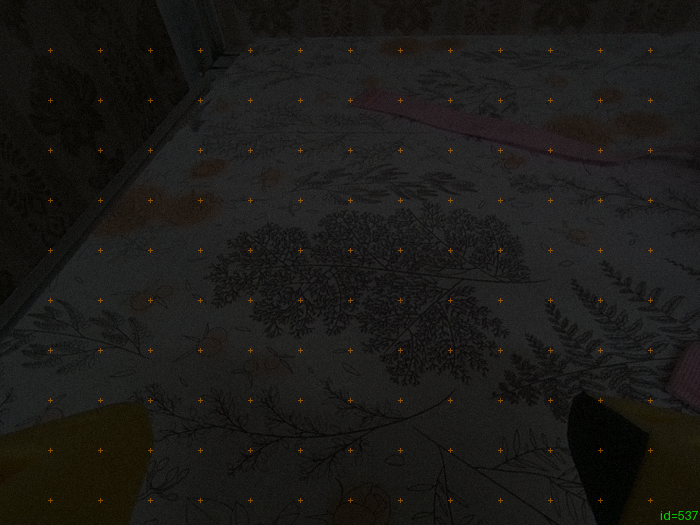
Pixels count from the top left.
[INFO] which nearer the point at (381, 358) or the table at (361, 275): the point at (381, 358)
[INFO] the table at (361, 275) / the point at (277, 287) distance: 4.1 centimetres
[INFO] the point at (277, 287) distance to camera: 20.6 centimetres
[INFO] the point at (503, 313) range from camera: 18.5 centimetres
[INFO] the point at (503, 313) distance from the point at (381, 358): 5.7 centimetres
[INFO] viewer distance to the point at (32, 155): 29.3 centimetres
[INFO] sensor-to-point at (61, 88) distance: 31.1 centimetres
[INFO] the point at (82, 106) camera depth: 33.0 centimetres
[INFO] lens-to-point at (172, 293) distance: 20.9 centimetres
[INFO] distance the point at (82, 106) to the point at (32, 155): 6.2 centimetres
